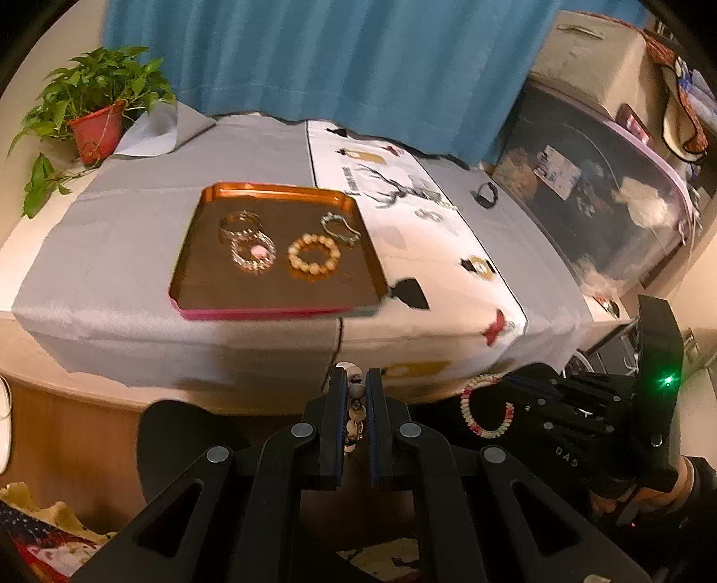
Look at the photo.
Can you see whether point (477, 128) or point (398, 375) is farther from the camera? Use a full sentence. Of point (477, 128) and point (398, 375), the one farther from the camera is point (477, 128).
Point (558, 190) or point (248, 361), which one's closer? Use a full sentence. Of point (248, 361) and point (558, 190), the lower depth value goes to point (248, 361).
Relative to the camera, is point (338, 107) farther off than point (155, 143)? Yes
Checking: how far is point (398, 375) from point (558, 190), in m? Use a full sentence. In the real scene, point (398, 375) and point (558, 190) are separated by 0.689 m, point to point.
